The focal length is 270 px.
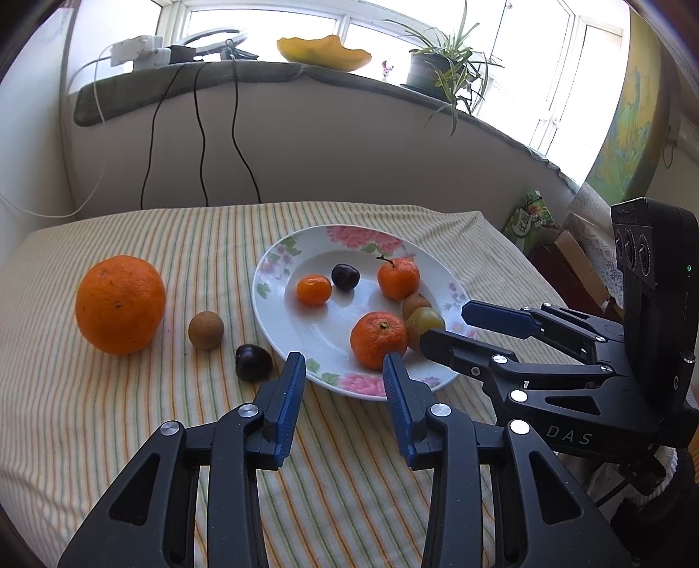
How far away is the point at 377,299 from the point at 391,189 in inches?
15.55

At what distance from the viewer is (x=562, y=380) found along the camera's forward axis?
8.0 centimetres

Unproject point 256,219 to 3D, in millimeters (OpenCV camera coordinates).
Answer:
(-101, -81, 291)

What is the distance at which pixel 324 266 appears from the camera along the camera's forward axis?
0.237 m

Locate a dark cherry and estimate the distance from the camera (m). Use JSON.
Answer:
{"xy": [254, 361], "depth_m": 0.153}

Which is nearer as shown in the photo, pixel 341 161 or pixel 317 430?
pixel 317 430

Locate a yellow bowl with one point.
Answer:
[323, 52]

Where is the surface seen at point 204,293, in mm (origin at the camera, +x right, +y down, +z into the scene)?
(-115, 3, 200)

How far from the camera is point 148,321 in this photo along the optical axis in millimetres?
136

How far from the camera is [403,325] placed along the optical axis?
18.0 centimetres

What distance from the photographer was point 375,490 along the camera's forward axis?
0.122m

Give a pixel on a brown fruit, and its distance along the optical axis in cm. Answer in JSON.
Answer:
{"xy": [206, 330], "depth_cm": 15.8}

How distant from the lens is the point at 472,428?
6.3 cm

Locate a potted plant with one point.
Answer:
[437,65]

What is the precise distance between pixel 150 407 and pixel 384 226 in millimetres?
319

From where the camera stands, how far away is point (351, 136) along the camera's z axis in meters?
0.435

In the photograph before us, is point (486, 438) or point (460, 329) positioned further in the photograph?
point (460, 329)

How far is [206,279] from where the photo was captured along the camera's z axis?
211 millimetres

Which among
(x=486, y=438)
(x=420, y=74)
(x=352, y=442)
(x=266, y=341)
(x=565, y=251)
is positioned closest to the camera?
(x=486, y=438)

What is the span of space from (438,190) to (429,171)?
6.5 cm

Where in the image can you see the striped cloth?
(109,437)

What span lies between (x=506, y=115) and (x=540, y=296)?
158.6cm
